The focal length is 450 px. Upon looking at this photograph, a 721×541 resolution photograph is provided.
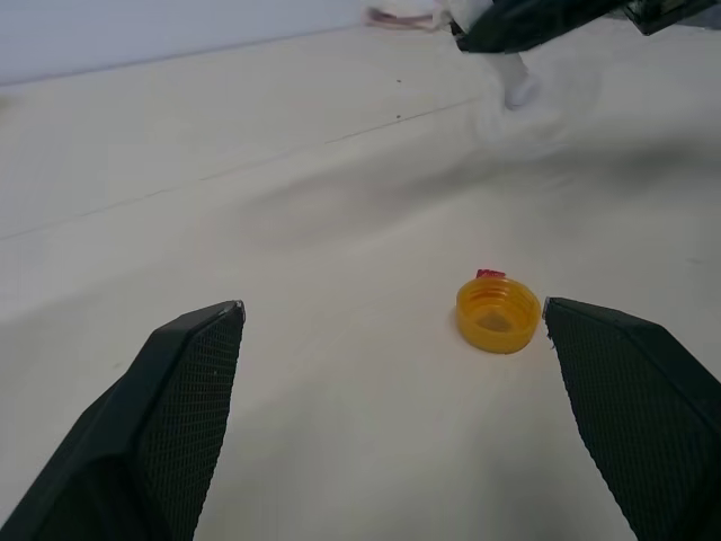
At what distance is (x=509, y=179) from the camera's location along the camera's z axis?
27.9cm

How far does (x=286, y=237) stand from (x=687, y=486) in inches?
7.80

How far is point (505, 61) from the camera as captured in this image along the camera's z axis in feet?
0.714

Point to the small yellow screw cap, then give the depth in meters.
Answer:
(497, 315), 0.187 meters

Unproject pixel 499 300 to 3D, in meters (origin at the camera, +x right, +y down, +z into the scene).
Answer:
(0.059, 0.012, 0.188)

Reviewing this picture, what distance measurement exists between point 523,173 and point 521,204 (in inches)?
1.50

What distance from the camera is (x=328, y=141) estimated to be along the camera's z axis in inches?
13.15

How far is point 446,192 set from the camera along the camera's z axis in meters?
0.270

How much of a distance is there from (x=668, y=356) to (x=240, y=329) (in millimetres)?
82

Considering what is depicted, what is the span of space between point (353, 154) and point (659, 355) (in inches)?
10.48

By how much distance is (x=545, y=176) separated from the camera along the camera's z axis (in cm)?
28.0

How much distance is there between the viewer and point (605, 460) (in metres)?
0.078

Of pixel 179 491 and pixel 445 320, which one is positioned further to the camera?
pixel 445 320

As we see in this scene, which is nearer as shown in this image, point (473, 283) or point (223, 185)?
point (473, 283)

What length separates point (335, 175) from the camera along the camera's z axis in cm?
29.0

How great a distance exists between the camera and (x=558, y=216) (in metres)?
0.246

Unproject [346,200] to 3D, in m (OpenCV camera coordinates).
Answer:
(-0.008, -0.043, 0.264)

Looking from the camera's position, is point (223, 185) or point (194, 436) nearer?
point (194, 436)
